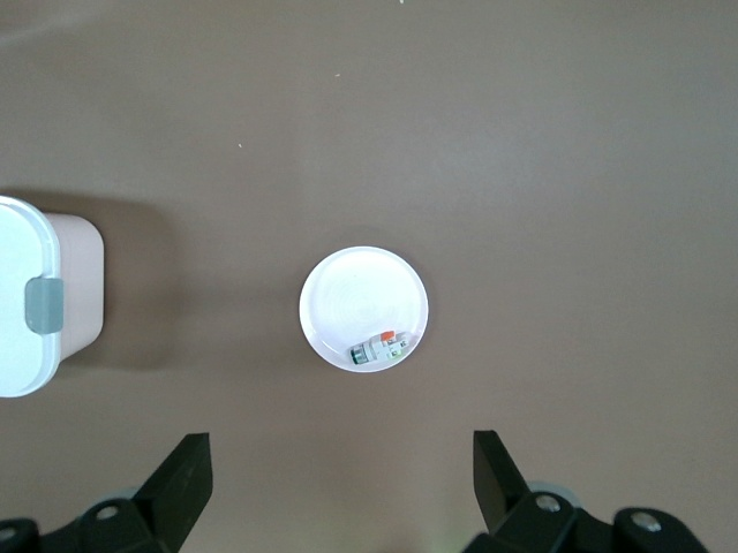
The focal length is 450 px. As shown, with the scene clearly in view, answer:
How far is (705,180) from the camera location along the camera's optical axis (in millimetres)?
620

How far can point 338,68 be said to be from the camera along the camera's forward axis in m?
0.61

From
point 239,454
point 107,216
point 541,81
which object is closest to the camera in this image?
point 541,81

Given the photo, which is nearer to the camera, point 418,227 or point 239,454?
point 418,227

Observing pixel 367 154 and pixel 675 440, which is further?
pixel 675 440

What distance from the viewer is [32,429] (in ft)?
2.29

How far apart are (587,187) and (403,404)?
1.358 feet

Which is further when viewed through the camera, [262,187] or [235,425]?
[235,425]

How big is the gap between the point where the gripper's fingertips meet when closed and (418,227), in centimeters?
50.0

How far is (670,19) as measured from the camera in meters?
0.59

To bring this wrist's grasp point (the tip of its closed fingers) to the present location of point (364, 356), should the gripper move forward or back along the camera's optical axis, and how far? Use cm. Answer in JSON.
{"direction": "forward", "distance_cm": 47.7}

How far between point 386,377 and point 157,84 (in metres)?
0.53

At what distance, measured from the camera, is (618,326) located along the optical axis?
2.138ft

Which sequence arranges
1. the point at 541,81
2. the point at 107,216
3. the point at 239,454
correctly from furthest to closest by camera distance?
the point at 239,454, the point at 107,216, the point at 541,81

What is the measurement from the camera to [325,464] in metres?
0.69

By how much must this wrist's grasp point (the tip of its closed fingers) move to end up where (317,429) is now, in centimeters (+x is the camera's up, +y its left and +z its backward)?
(-17.2, 7.2, -52.1)

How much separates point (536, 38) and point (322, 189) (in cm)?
35.7

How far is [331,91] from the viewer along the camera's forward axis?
24.26 inches

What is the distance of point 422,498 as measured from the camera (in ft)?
2.29

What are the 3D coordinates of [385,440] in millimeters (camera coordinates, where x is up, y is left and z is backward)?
(-250, -22, -685)

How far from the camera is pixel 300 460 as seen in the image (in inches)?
27.28

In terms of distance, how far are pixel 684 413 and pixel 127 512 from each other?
787mm

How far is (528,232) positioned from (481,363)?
20.4 cm

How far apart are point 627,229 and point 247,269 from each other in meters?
0.55

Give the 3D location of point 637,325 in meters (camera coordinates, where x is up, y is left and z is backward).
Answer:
(-0.069, -0.390, -0.651)

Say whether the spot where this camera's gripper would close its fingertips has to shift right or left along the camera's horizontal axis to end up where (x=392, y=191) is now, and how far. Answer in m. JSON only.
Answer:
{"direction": "right", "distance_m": 0.041}

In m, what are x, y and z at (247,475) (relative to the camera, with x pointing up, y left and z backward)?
(-0.310, 0.195, -0.699)
